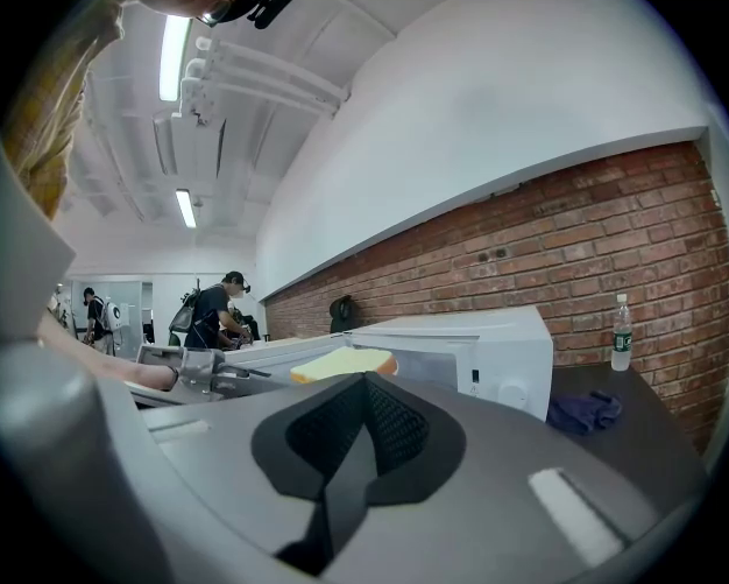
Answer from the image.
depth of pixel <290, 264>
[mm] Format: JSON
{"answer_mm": 1911}

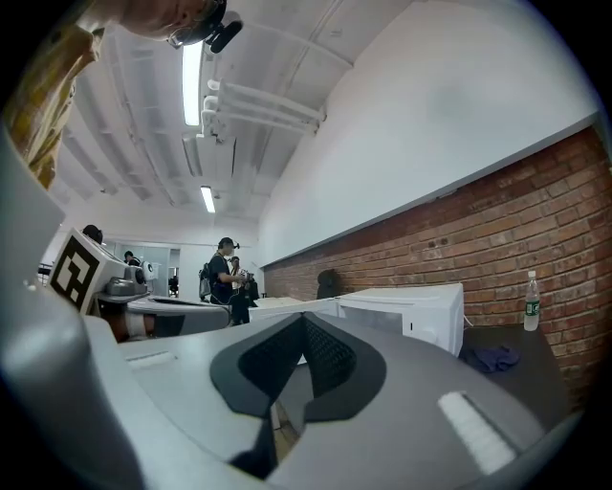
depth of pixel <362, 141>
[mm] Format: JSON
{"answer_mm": 903}

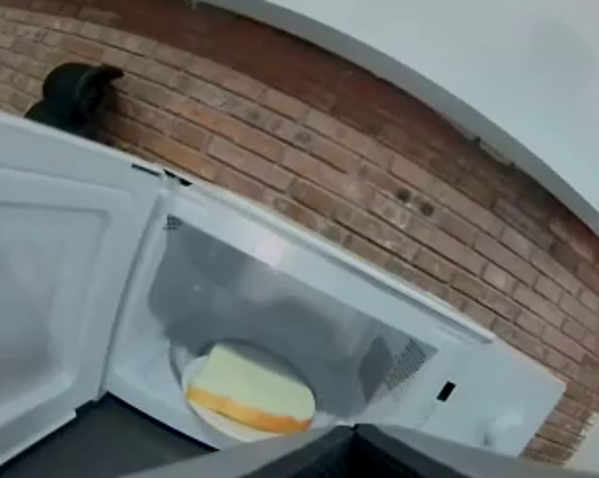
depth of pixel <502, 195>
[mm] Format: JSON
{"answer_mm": 685}

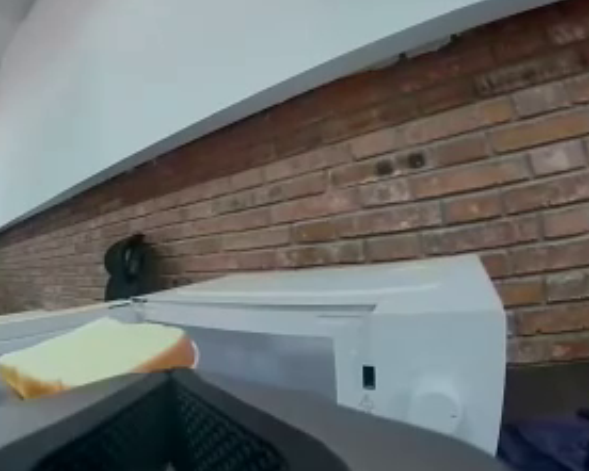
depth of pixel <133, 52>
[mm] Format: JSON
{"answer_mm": 945}

